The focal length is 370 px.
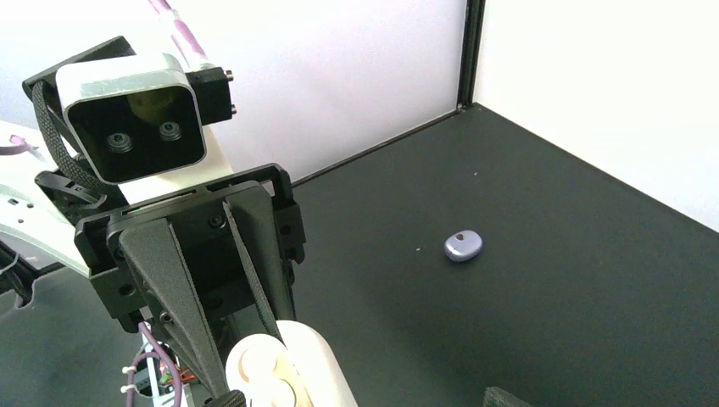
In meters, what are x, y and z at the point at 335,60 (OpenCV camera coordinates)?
(-0.039, -0.286, 0.727)

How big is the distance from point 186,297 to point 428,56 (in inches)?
32.38

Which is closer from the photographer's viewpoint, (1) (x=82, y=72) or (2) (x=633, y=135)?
(1) (x=82, y=72)

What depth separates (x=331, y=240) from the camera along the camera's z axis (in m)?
0.648

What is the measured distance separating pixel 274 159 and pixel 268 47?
0.760 ft

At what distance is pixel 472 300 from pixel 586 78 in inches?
18.44

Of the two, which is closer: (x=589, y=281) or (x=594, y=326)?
(x=594, y=326)

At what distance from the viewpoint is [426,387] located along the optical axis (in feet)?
1.505

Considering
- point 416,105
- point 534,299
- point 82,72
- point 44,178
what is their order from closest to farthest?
point 82,72 < point 44,178 < point 534,299 < point 416,105

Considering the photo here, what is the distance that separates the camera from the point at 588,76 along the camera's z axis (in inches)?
26.17

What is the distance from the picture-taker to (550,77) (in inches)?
28.76

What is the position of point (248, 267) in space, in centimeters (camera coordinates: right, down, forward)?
(-4.4, 2.6, 15.1)

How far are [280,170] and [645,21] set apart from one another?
2.143 ft

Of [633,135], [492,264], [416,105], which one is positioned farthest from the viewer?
[416,105]

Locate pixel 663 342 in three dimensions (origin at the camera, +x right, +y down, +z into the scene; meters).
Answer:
(0.397, 0.178, 0.468)

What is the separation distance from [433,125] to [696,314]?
582mm

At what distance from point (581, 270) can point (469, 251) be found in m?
0.169

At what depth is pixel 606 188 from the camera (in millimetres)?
670

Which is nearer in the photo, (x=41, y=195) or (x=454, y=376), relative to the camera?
(x=41, y=195)

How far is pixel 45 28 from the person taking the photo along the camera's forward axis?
483 millimetres

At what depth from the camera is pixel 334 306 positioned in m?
0.554

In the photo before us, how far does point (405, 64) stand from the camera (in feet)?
2.685

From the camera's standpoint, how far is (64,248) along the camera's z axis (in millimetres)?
379
